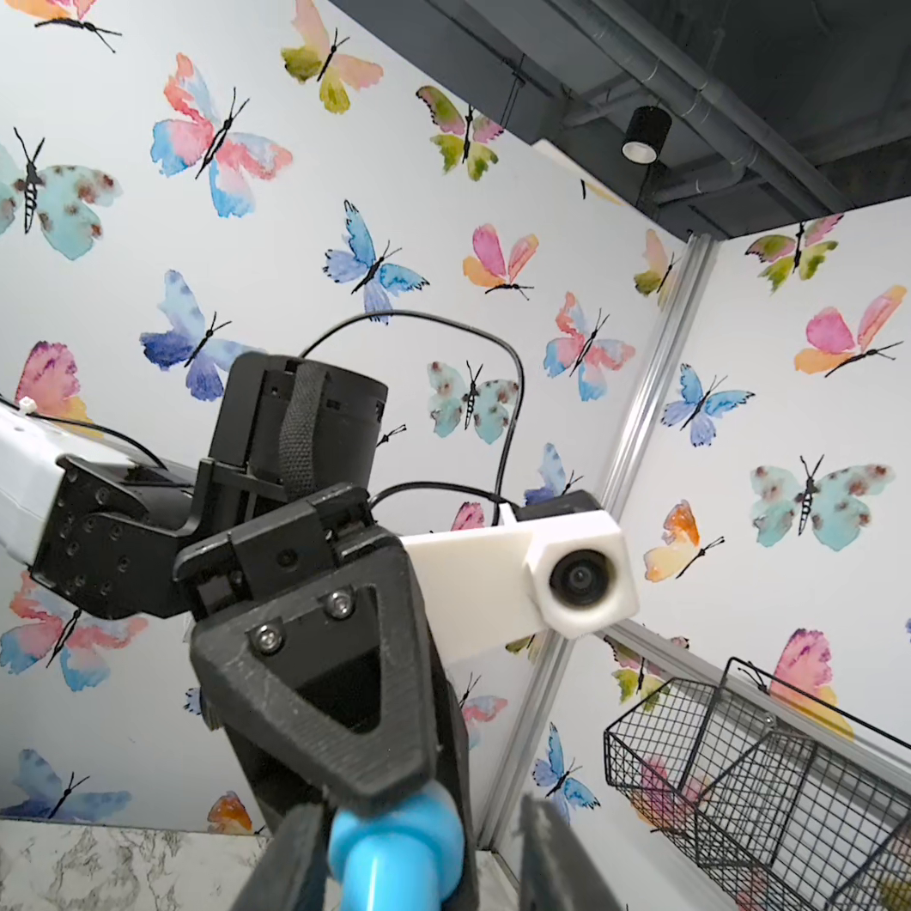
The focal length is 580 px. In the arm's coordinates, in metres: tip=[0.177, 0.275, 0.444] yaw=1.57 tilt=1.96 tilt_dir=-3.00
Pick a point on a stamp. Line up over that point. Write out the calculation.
Stamp: at (386, 901)
Where the gripper would land: (410, 841)
Gap right in the image ≈ -0.002 m
Gap up in the image ≈ -0.009 m
Image right, in the arm's axes = (cos(yaw), sin(yaw)) = (cos(1.57), sin(1.57)) = (0.001, 1.000)
Image up, in the arm's axes = (-sin(yaw), cos(yaw)) = (-1.000, 0.001)
Move = gap right · image right + gap up · image up = -0.002 · (0.001, 1.000) + (-0.009) · (-1.000, 0.001) = (0.009, -0.002) m
Goal = tip + move = (0.177, 0.275) + (0.009, -0.002) = (0.186, 0.273) m
Length of the move = √(0.009² + (-0.002)²) = 0.009 m
Lined up before moving (within 0.02 m)? 0.009 < 0.02, so yes
